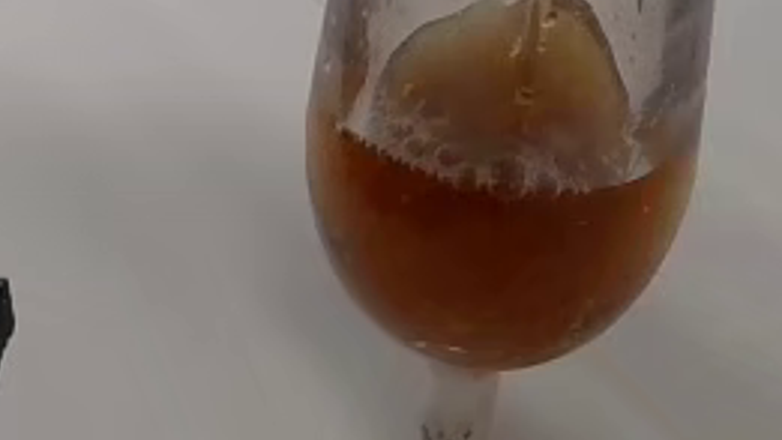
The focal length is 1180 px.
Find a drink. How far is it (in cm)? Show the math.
Pixel: (495, 211)
Opposite edges: (349, 284), (631, 102)
Size in pixels = √((631 - 349)² + (284 - 102)²) = 336 px
Actual size ≈ 6.0 cm
Distance from the camera = focal length × actual size / size in pixels = 1180 × 6.0 / 336 = 21.1 cm
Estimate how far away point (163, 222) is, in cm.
39.8
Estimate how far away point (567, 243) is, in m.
0.198
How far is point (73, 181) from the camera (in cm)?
41.7
